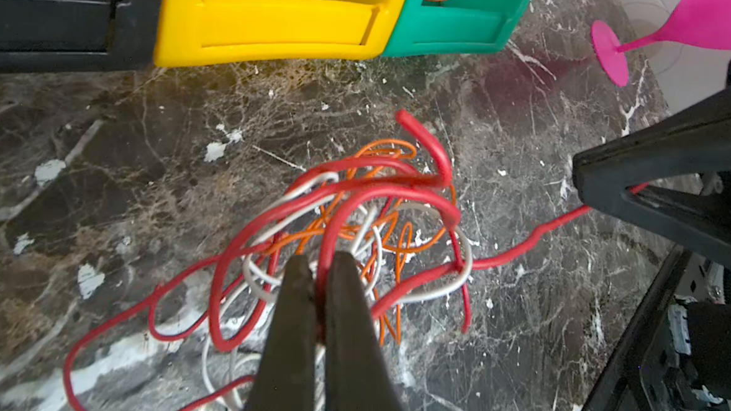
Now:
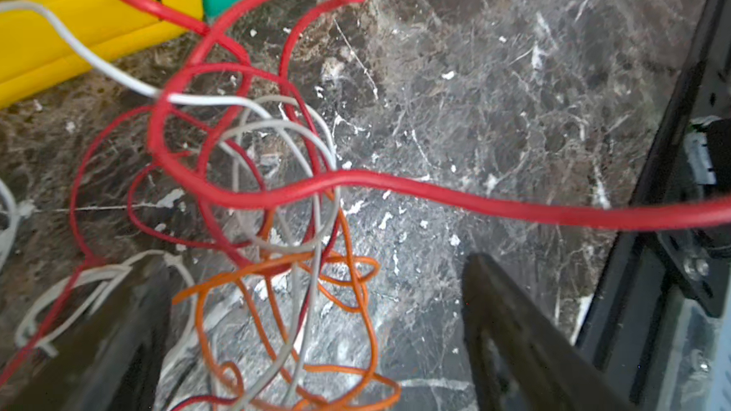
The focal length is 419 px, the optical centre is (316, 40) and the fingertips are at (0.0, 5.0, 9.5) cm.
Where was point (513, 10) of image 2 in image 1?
[552, 144]
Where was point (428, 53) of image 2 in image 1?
[491, 149]
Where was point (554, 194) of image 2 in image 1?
[564, 305]
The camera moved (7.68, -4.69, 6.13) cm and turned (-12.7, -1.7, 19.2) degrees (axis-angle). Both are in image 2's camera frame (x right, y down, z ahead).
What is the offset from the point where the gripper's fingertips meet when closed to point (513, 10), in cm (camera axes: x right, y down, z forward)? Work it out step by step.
Match in image 1: (552, 144)
Lens distortion: small
Without the rotation = (552, 144) rotated by (12.7, 1.7, -19.2) degrees = (572, -34)
Parallax in x = 572 - 513 = 59 px
Pixels from centre = 572 - 316 = 256 px
Depth = (focal length * move right - pixels from centre * move ahead) / parallax = (419 * 7.68 - 256 * 6.13) / 59 = (3217.92 - 1569.28) / 59 = 1648.64 / 59 = 27.9 cm
Right of the camera = (x - centre x) * depth / focal length = (513 - 316) * 27.9 / 419 = 13.1 cm
Down from the camera = (y - centre y) * depth / focal length = (10 - 40) * 27.9 / 419 = -2.0 cm
From the fingertips = (right, down, depth) - fingertips = (13.1, -2.0, 27.9) - (0.0, 5.0, 9.5) = (13.1, -7.0, 18.4) cm
Between the fingers? no
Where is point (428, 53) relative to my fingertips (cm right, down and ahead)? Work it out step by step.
Match in image 1: (491, 149)
Lens distortion: small
Without the rotation = (491, 149) rotated by (12.7, 1.7, -19.2) degrees = (513, -8)
Parallax in x = 513 - 428 = 85 px
Pixels from centre = 513 - 316 = 197 px
Depth = (focal length * move right - pixels from centre * move ahead) / parallax = (419 * 7.68 - 197 * 6.13) / 85 = (3217.92 - 1207.61) / 85 = 2010.31 / 85 = 23.7 cm
Right of the camera = (x - centre x) * depth / focal length = (428 - 316) * 23.7 / 419 = 6.3 cm
Down from the camera = (y - centre y) * depth / focal length = (53 - 40) * 23.7 / 419 = 0.7 cm
From the fingertips = (right, down, depth) - fingertips = (6.3, 0.7, 23.7) - (0.0, 5.0, 9.5) = (6.3, -4.3, 14.2) cm
Between the fingers? no
